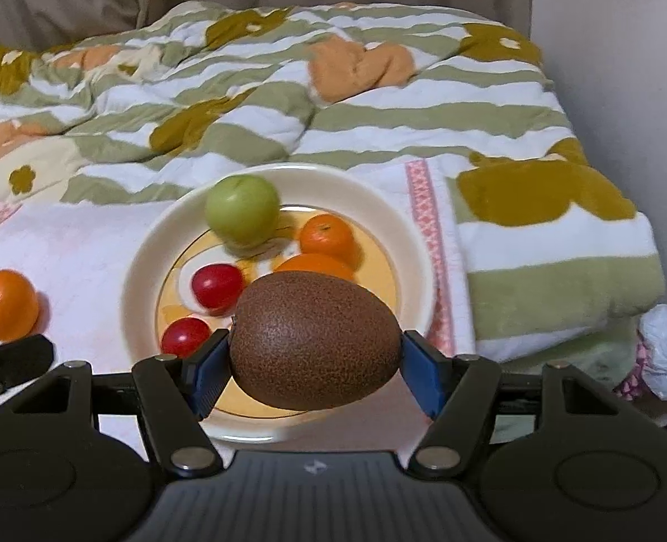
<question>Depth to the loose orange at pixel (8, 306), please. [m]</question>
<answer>0.242</answer>
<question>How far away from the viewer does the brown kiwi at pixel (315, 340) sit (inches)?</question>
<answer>4.7</answer>
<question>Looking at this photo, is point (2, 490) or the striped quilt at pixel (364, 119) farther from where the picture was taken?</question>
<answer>striped quilt at pixel (364, 119)</answer>
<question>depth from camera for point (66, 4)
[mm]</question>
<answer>955</answer>
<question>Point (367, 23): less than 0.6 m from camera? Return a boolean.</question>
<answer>false</answer>
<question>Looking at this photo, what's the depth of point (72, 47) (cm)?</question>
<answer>102.2</answer>
